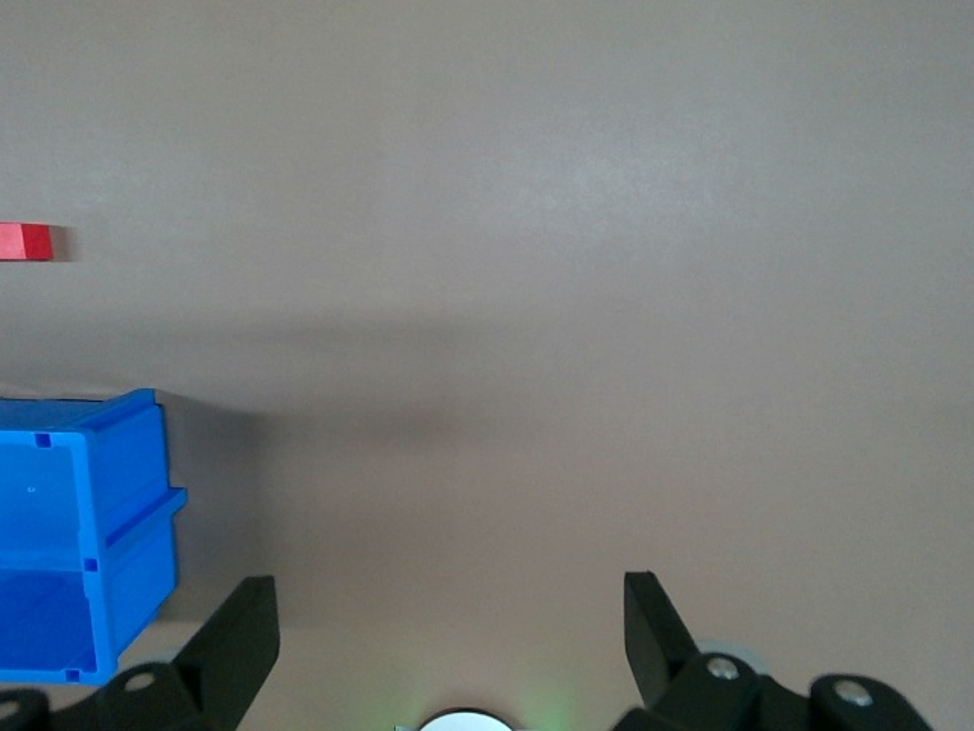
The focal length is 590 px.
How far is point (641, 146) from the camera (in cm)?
57.1
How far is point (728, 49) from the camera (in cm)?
54.9
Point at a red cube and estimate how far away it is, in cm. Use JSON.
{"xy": [26, 242], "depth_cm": 59.3}
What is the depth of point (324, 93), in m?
0.572
